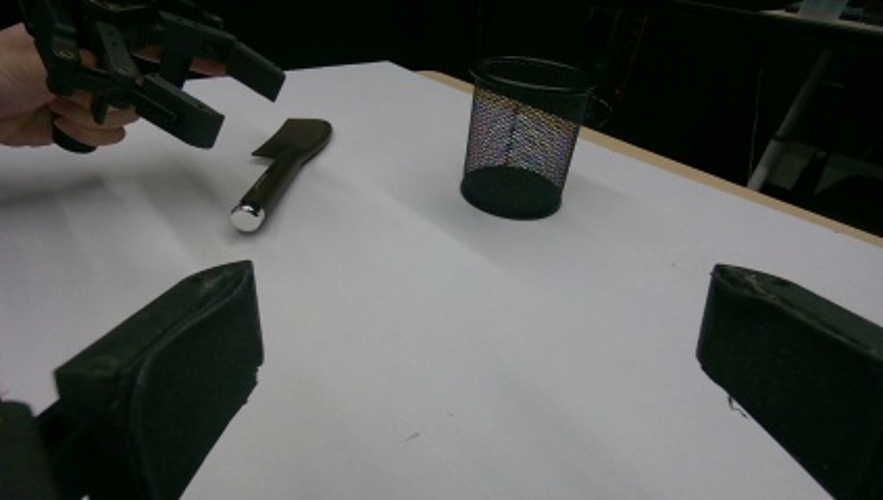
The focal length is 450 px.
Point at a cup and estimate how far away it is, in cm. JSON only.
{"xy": [532, 90], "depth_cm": 29.2}
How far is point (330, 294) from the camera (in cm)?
25.6
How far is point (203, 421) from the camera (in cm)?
6.5
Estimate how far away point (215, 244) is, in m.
0.285
